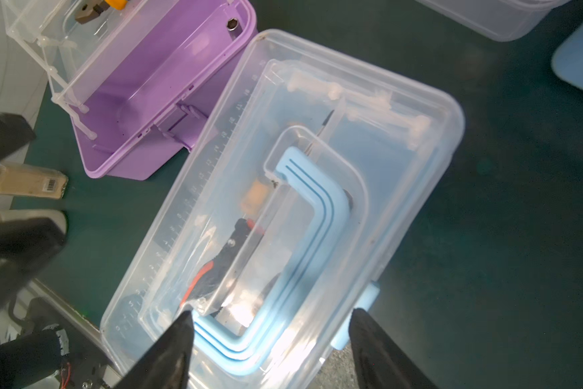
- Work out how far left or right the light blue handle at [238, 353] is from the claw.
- 1.7 cm to the left
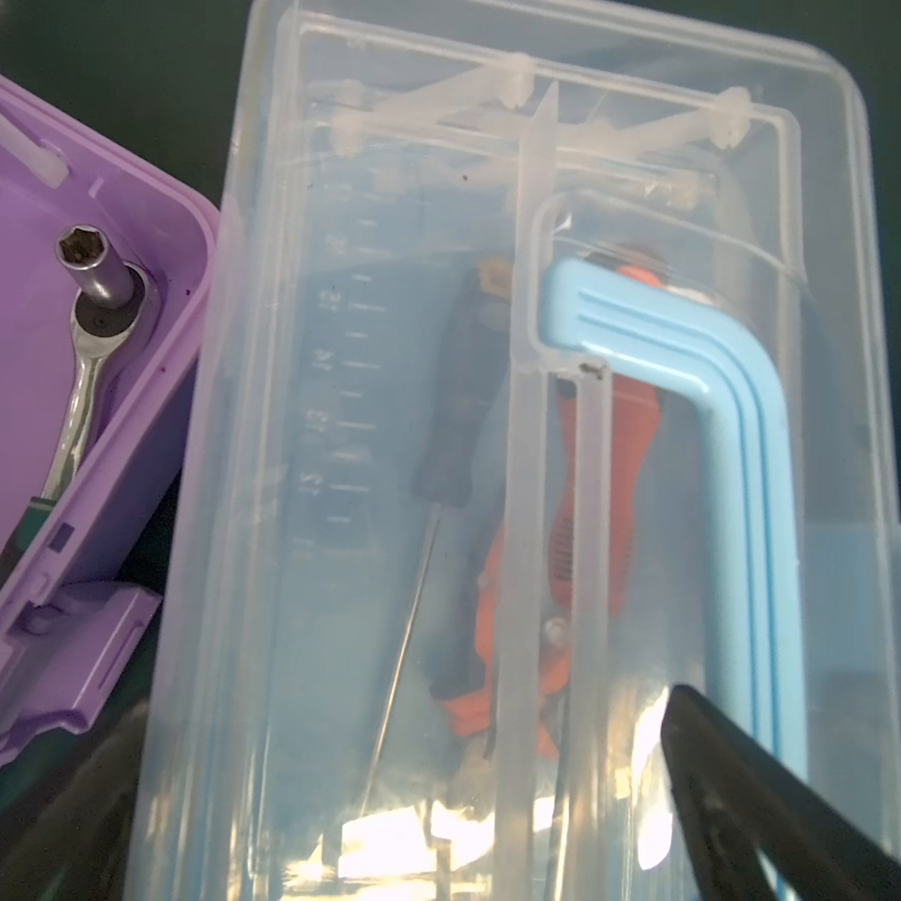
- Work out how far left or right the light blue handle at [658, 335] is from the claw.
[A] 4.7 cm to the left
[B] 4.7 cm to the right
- [B]
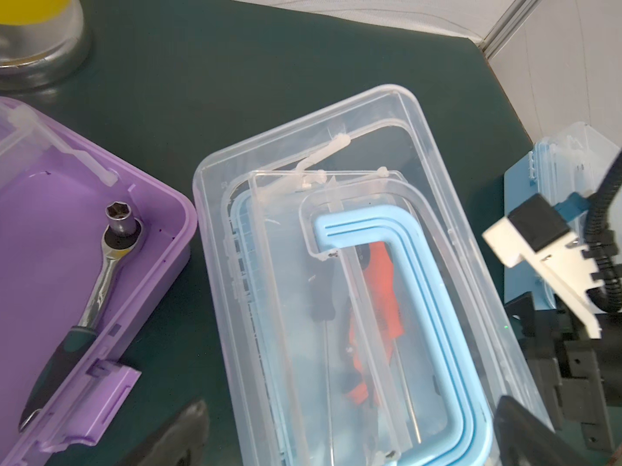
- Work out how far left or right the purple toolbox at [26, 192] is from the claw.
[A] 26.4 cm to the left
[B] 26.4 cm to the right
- [A]
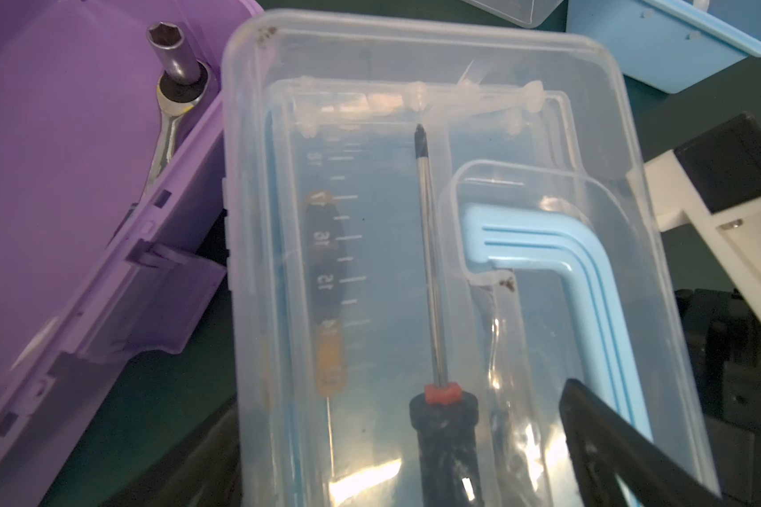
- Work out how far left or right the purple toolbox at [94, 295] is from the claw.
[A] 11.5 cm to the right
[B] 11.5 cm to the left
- [B]
